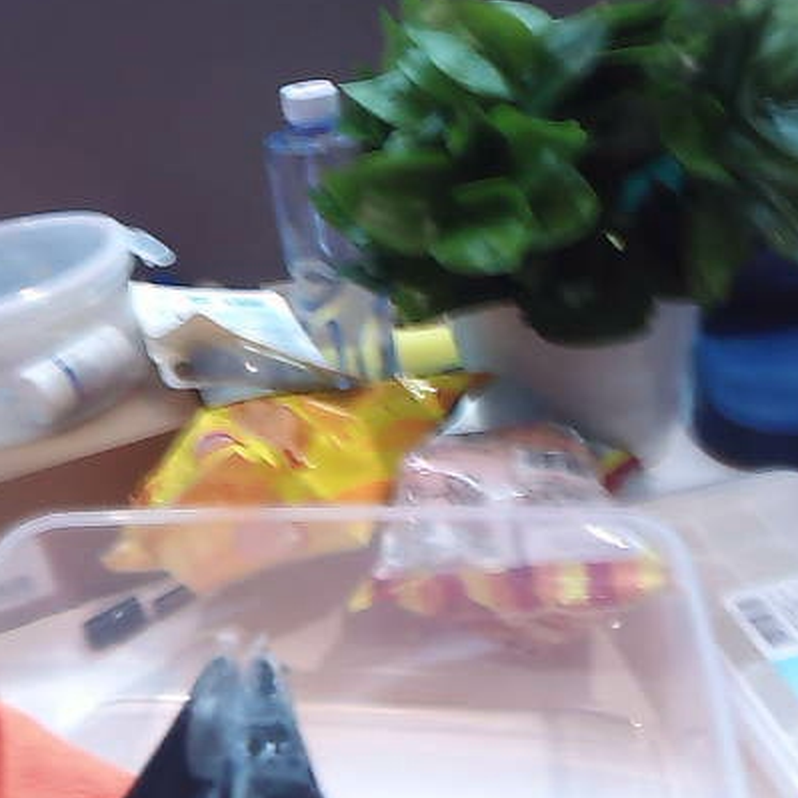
1. How far should I advance the hand so its fingertips are level with the potted green plant?
12 in
2. Quick one: is the potted green plant leftward of the tool tip? Reply YES or NO.
NO
